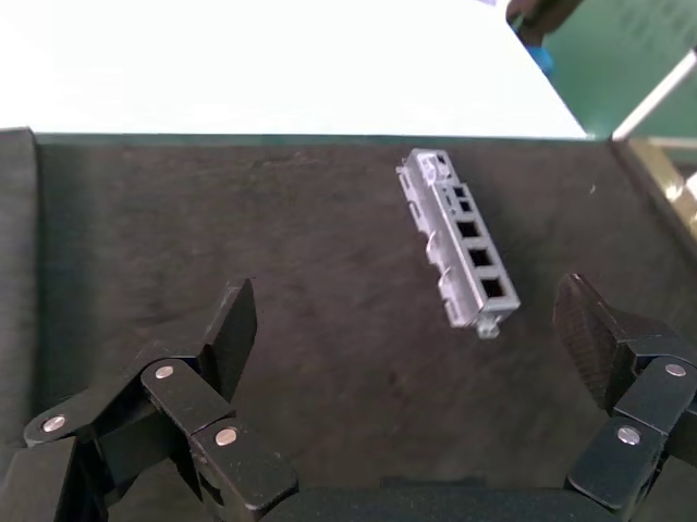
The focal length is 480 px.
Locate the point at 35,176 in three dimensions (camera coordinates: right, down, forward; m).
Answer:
(-0.151, -0.041, 0.237)

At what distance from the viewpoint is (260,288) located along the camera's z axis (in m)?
0.249

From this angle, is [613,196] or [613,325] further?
[613,196]

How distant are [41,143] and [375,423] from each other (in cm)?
22.6

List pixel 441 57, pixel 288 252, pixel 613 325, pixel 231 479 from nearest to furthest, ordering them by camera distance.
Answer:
pixel 231 479
pixel 613 325
pixel 288 252
pixel 441 57

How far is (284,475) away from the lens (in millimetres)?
77

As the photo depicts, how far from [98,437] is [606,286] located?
32.7 cm

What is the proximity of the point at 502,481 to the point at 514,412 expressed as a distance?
0.038 m

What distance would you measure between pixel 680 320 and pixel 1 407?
0.395m

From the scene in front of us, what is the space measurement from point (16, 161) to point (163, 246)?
0.255 feet

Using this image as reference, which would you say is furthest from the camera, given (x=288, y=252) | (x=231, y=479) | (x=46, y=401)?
(x=288, y=252)

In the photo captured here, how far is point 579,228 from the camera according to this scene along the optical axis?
1.145 ft

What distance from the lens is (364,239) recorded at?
0.935 ft

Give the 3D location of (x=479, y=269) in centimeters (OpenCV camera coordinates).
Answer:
(7.5, 0.5, 26.6)

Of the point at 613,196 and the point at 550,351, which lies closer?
the point at 550,351

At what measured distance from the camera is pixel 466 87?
59.8 cm

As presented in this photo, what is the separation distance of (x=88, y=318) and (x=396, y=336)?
148mm

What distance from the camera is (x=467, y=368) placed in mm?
255

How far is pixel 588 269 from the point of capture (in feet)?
1.078

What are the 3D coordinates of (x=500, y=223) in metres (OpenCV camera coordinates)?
(0.107, -0.026, 0.329)

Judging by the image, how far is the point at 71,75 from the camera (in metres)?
0.324

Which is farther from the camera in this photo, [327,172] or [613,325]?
[327,172]

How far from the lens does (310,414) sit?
21.8 centimetres
